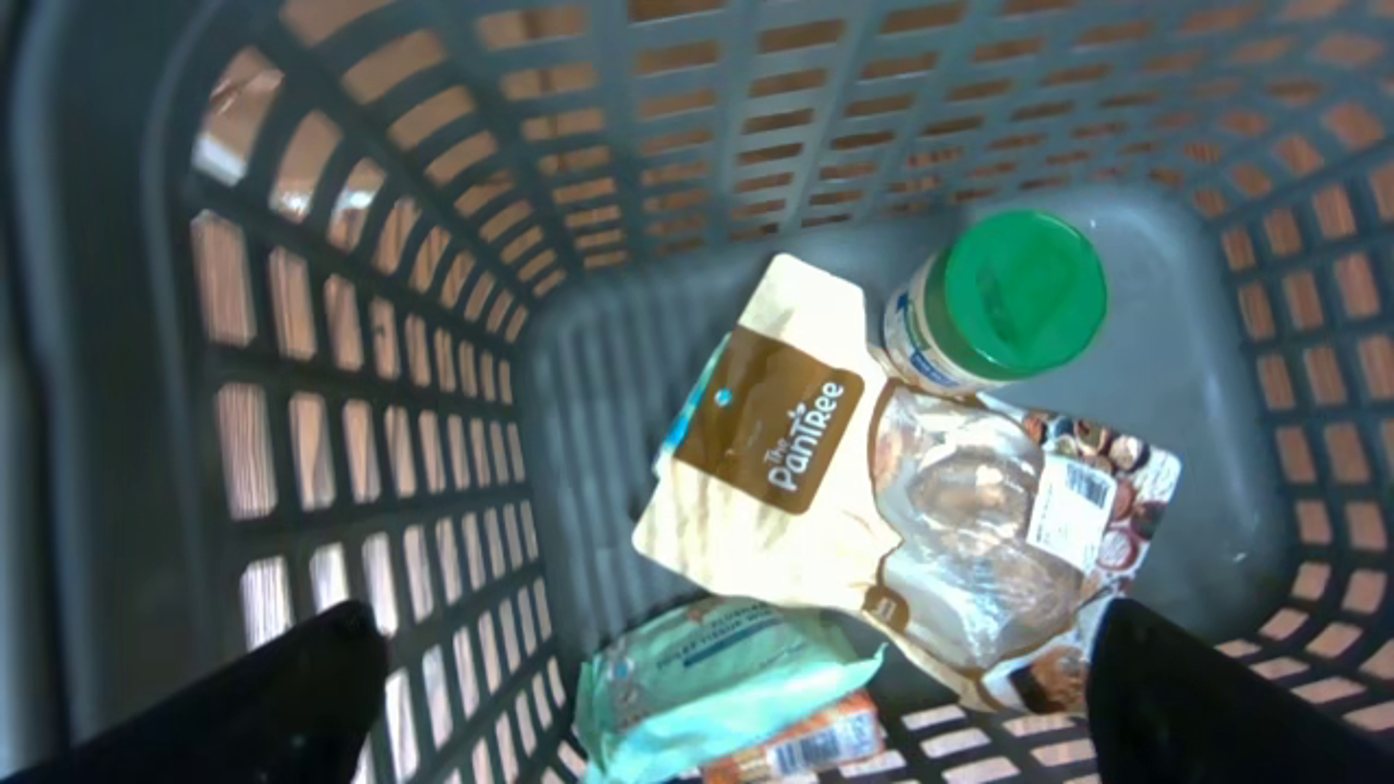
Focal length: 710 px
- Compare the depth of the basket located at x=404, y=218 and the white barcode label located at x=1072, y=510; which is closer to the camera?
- The basket
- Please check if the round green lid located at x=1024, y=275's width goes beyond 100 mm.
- No
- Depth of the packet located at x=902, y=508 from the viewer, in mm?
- 321 mm
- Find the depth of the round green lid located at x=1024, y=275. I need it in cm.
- 27.6 cm
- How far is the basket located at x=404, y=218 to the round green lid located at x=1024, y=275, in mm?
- 226 mm
